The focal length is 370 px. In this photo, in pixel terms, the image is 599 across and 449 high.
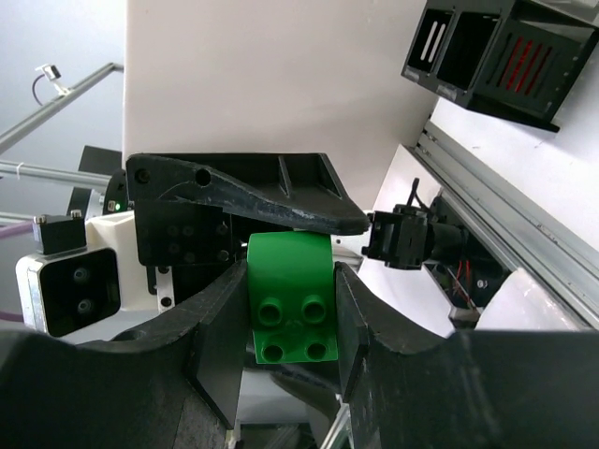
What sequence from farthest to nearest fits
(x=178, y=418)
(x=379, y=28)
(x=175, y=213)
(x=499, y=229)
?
(x=379, y=28) → (x=499, y=229) → (x=175, y=213) → (x=178, y=418)

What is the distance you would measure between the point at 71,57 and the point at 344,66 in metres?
1.673

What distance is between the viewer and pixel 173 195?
17.5 centimetres

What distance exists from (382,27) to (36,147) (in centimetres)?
201.9

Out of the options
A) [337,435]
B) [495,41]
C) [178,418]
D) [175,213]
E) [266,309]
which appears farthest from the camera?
[337,435]

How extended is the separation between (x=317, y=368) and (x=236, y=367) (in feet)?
0.163

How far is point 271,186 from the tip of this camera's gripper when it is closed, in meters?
0.049

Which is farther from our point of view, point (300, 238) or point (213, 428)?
point (300, 238)

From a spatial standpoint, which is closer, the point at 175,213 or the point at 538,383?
the point at 538,383

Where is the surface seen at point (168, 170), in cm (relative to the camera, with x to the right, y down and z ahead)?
(-6.6, -2.4, 17.3)

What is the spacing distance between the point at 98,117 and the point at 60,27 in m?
0.414

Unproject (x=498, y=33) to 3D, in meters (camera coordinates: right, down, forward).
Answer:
(0.187, -0.185, 0.356)

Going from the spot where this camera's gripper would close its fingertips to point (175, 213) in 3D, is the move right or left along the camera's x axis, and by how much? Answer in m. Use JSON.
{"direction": "left", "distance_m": 0.064}

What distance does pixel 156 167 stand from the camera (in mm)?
174

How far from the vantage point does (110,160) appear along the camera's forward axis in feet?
3.231

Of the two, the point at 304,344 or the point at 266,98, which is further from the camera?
the point at 266,98

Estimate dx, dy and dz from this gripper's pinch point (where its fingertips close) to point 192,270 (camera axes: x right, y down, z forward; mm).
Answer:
(-59, 9, 58)

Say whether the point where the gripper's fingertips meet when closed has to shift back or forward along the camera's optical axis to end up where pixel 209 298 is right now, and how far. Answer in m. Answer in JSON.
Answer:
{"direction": "back", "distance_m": 0.049}

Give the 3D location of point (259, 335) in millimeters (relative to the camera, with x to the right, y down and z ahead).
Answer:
(-18, 42, 135)

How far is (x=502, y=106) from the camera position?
1.332 ft

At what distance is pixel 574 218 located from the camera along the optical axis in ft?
1.282

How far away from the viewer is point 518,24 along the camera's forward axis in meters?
0.357

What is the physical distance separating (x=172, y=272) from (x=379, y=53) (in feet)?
1.997

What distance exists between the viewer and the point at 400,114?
0.738 meters

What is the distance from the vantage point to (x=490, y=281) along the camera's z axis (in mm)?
485

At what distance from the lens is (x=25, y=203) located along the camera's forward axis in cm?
203.3

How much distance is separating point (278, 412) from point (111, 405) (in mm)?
2634
